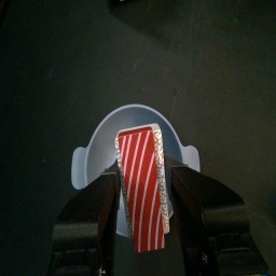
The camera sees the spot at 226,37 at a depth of 25.0 centimetres.
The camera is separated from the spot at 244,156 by 23.3 centimetres.
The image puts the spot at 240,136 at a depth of 23.5 centimetres.
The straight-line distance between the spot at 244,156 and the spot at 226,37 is 13.5 centimetres.
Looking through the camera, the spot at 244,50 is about 24.6 centimetres away.
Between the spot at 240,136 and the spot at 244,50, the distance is 9.7 centimetres.
